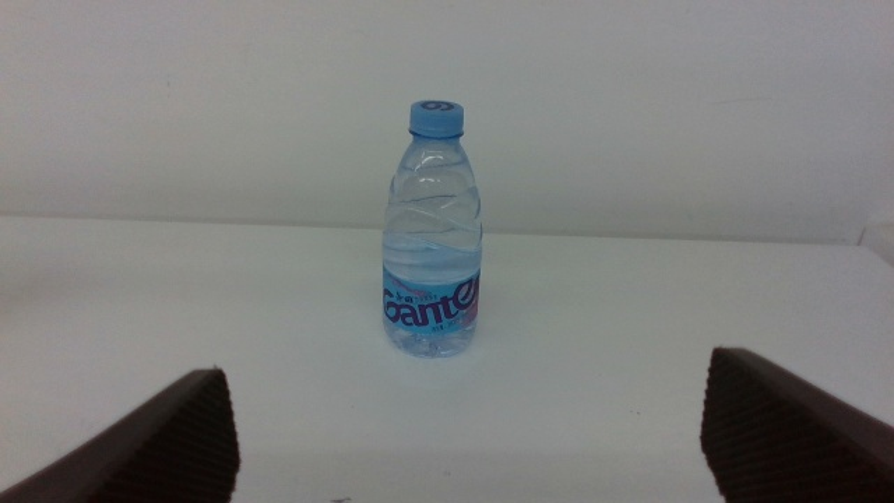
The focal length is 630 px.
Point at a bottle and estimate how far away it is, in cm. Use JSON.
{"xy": [433, 214], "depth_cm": 38.7}
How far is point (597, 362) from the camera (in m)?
0.449
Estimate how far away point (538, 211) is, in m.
0.669
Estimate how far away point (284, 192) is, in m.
0.653
